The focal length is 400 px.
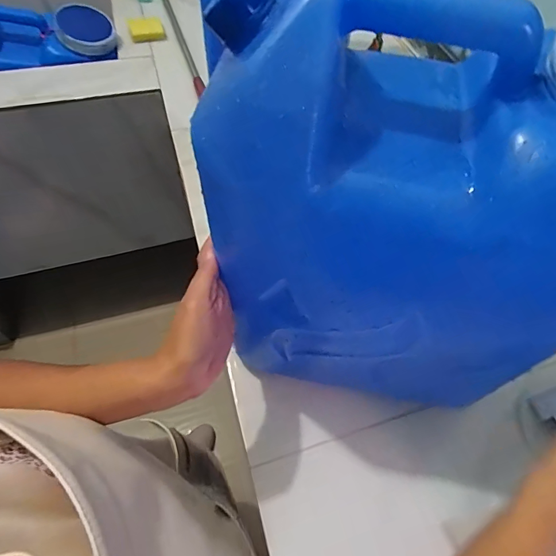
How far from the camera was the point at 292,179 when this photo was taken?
0.714ft

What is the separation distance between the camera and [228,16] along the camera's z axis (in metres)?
0.206

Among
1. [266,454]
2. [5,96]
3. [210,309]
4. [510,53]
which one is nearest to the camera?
[510,53]

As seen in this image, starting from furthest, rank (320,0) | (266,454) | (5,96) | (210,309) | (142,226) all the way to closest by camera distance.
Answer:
1. (142,226)
2. (5,96)
3. (266,454)
4. (210,309)
5. (320,0)

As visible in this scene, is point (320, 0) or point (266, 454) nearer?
point (320, 0)

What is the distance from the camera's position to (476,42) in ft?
0.686

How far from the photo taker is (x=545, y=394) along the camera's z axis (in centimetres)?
44.0

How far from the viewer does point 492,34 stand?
205mm

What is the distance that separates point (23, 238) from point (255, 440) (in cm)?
88.8

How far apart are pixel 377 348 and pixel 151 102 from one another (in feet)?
2.373

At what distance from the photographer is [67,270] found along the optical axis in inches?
45.31

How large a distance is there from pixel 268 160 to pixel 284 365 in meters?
0.293

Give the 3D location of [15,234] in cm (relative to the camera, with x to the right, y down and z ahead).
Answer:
(-66.2, -11.0, 101.6)

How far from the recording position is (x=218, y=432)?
4.130 feet

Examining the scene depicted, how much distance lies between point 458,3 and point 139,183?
0.945 metres

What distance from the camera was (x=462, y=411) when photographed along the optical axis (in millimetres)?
481

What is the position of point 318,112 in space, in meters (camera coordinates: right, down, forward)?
(0.021, -0.087, 0.203)

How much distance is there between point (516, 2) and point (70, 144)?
0.891 meters

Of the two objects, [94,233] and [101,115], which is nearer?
[101,115]

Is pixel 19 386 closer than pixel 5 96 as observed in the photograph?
Yes

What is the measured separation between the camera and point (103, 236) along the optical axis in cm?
111.8

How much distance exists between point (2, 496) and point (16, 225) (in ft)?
3.164

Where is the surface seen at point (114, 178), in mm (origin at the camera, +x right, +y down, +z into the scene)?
(-406, -248, 984)
